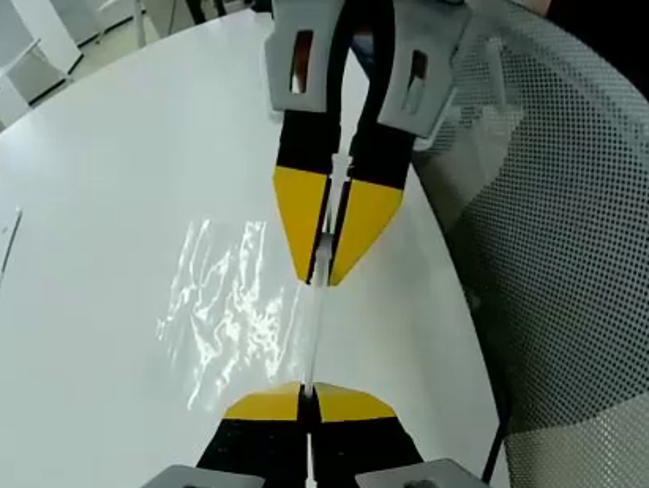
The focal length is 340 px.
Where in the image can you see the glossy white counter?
(73, 370)

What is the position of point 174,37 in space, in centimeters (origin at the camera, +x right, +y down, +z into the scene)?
(-33.9, -47.5, 60.2)

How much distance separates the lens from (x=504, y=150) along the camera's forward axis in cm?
22.7

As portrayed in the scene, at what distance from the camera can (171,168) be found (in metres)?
0.36

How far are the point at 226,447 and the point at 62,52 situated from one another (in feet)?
15.80

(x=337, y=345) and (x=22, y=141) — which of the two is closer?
(x=337, y=345)

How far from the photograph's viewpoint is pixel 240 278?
0.900 feet

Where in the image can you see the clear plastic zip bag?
[225, 307]

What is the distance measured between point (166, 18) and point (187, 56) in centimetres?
202.4

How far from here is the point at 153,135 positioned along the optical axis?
402 mm

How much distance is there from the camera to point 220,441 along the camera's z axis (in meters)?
0.07

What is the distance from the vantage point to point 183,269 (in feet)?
0.94

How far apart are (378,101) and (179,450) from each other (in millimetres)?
270

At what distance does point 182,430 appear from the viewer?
0.21 m

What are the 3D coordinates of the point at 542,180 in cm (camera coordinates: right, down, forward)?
(15.7, -4.3, 19.9)

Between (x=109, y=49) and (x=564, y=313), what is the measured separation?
177.75 inches

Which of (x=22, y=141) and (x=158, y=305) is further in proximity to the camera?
(x=22, y=141)

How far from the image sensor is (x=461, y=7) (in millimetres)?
97

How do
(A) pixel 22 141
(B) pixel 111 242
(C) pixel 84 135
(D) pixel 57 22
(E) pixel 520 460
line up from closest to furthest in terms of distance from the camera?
(E) pixel 520 460
(B) pixel 111 242
(C) pixel 84 135
(A) pixel 22 141
(D) pixel 57 22
